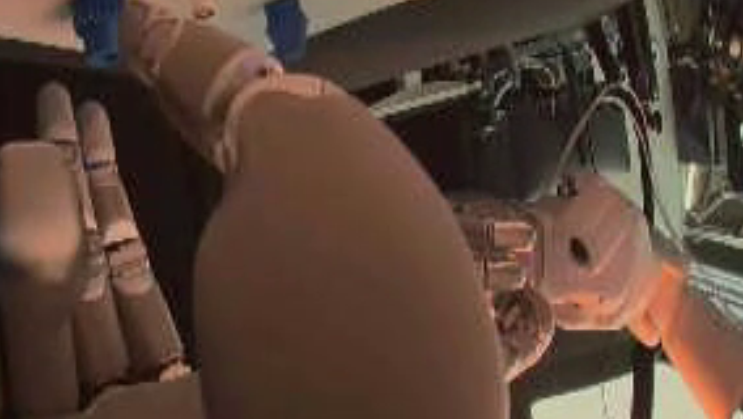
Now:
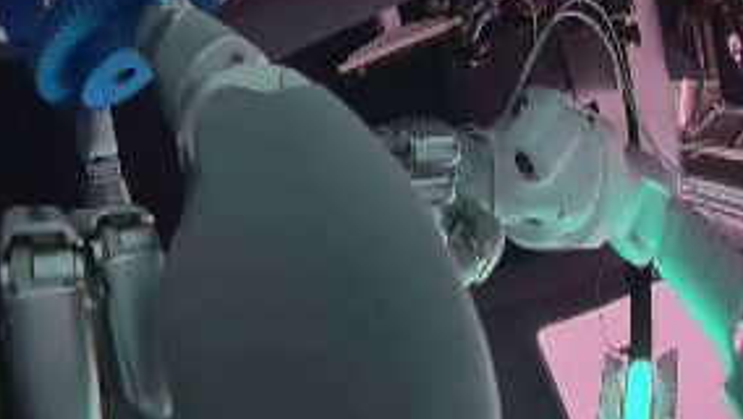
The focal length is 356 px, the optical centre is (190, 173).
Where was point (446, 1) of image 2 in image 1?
[467, 66]
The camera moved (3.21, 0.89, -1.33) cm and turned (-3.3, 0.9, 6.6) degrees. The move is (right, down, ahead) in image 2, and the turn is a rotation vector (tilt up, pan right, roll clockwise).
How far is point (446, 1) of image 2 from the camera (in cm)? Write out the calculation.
In image 1: (467, 66)
Lens distortion: too large to triangulate
Depth by eye ≈ 118.1 cm
